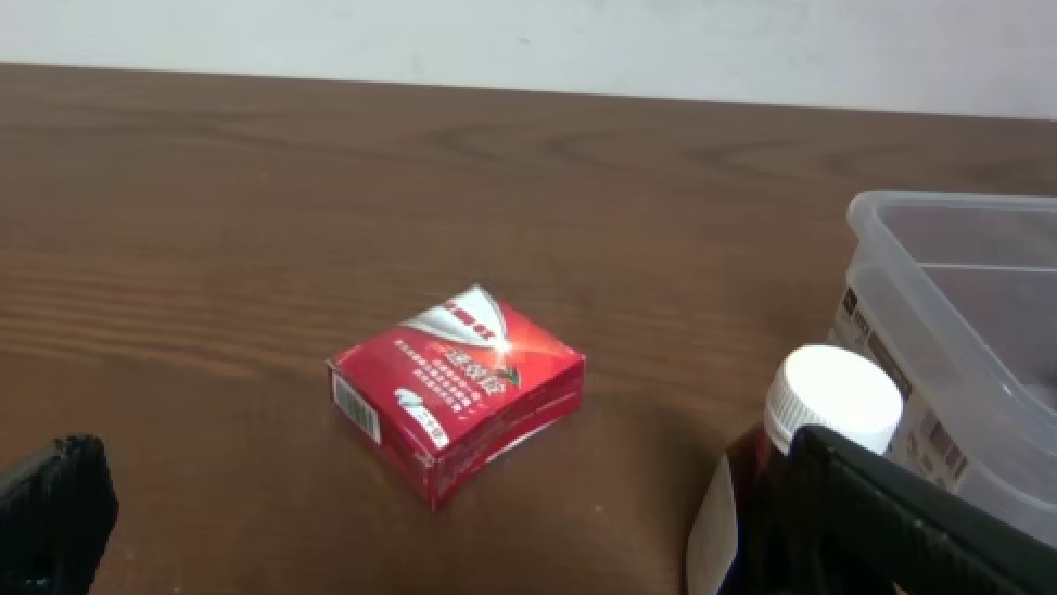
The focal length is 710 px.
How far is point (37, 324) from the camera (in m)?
0.359
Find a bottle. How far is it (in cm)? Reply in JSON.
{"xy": [832, 389], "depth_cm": 18.3}
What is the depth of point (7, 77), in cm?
63.5
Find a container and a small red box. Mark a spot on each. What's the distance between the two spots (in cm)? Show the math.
Container: pixel (973, 355), depth ≈ 22.4 cm
Small red box: pixel (452, 387), depth ≈ 27.8 cm
Gap in the image plane ≈ 16.7 cm
Depth gap = 27.8 - 22.4 = 5.4 cm
Distance = √(gap in the image plane² + depth gap²) = √(16.7² + 5.4²) = 17.6 cm
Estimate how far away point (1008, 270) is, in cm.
30.0
